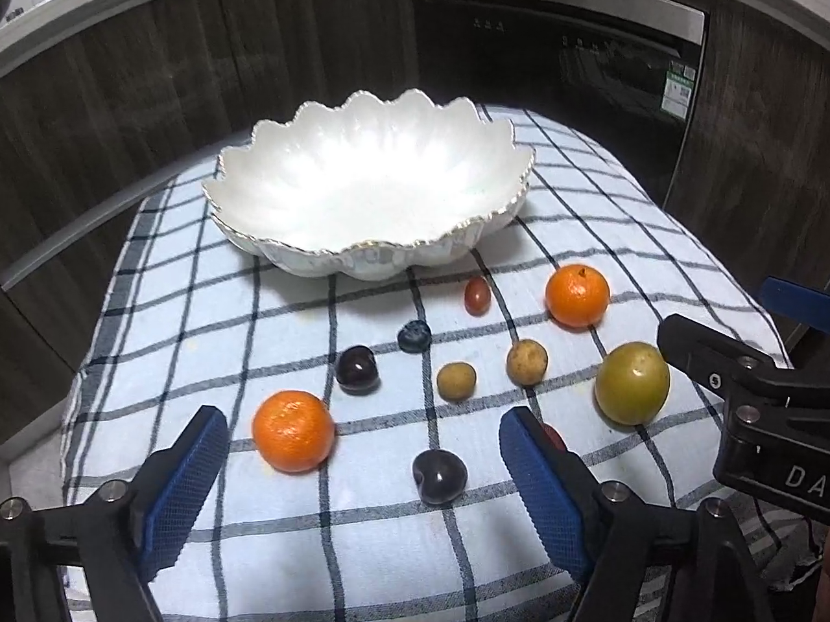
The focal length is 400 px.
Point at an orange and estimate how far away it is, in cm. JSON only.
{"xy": [294, 429], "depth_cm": 19.2}
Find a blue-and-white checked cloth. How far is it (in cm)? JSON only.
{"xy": [326, 572], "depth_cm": 16.5}
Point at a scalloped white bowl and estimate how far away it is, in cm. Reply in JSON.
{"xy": [366, 189], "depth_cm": 38.7}
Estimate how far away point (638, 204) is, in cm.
32.4
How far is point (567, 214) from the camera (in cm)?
33.0
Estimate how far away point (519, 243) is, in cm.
31.4
